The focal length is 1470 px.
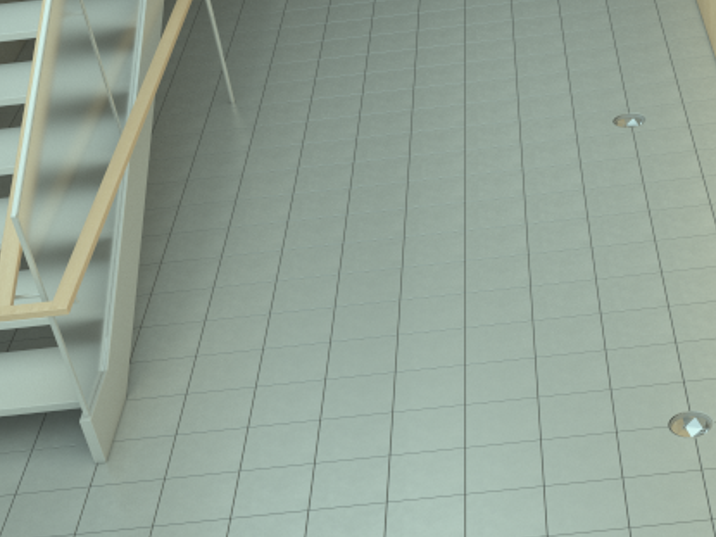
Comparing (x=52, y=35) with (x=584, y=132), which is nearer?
(x=52, y=35)

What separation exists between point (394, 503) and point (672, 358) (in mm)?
1498

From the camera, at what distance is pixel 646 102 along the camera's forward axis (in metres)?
8.93

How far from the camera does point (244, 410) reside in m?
6.75

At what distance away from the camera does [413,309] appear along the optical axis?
7.27 metres

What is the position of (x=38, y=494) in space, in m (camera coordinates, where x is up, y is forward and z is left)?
(-0.97, 6.43, 1.36)

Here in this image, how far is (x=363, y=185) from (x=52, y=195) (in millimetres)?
2397

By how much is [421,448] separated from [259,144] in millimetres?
3425

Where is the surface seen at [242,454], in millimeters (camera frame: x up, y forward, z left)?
(-808, 6442, 501)

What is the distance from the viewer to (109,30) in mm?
7787

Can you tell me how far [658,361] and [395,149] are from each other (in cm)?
282

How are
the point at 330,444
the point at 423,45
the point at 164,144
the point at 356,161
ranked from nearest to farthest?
the point at 330,444 < the point at 356,161 < the point at 164,144 < the point at 423,45

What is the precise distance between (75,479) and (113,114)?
1.96 m

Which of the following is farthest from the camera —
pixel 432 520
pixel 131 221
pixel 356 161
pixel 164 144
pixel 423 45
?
pixel 423 45

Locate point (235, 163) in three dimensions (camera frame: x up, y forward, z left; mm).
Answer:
(576, 9064, 693)

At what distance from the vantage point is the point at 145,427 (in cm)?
676

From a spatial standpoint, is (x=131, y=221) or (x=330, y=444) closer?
(x=330, y=444)

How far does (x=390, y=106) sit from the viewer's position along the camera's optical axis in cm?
944

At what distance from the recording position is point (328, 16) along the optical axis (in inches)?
431

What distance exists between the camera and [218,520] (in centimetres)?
605

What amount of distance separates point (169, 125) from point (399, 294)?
2.81 m

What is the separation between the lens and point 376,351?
7.00 meters

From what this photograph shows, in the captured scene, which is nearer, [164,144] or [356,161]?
[356,161]
